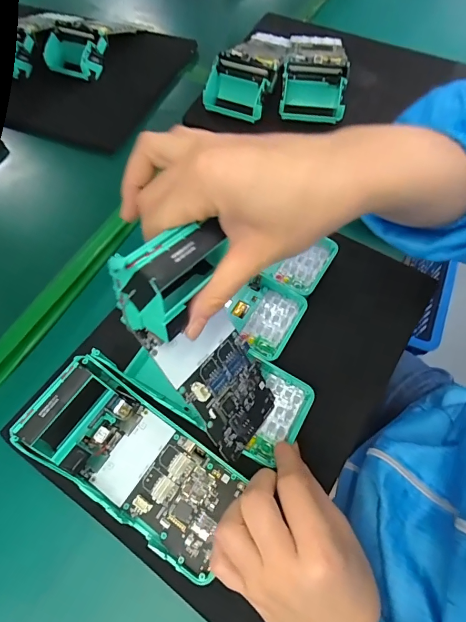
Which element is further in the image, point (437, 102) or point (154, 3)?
point (154, 3)

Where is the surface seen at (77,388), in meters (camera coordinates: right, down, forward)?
(-0.111, 0.055, 0.261)

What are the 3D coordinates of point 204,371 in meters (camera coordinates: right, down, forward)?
(-0.020, 0.043, 0.260)

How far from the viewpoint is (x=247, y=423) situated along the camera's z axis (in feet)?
0.926

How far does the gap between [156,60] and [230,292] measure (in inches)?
19.15

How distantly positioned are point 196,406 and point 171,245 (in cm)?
11.9

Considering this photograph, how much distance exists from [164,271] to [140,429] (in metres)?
0.168

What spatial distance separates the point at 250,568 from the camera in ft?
0.728

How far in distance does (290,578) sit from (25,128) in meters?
0.559

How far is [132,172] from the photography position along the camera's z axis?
0.746 feet

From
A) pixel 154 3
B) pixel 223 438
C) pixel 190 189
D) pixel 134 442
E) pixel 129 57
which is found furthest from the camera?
pixel 154 3

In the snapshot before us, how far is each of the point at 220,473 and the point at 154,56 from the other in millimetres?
565

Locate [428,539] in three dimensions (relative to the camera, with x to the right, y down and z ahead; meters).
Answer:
(0.153, 0.178, 0.287)

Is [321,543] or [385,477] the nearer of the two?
[321,543]

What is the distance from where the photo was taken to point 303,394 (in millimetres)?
310

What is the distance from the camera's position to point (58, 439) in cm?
29.1

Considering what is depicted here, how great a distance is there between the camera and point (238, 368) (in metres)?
0.281

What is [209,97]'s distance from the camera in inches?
17.59

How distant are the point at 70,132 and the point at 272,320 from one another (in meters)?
0.351

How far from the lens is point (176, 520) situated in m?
0.268

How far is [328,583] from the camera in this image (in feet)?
0.684

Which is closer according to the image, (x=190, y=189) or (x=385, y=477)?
(x=190, y=189)

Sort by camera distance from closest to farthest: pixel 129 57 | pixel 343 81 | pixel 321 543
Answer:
pixel 321 543, pixel 343 81, pixel 129 57
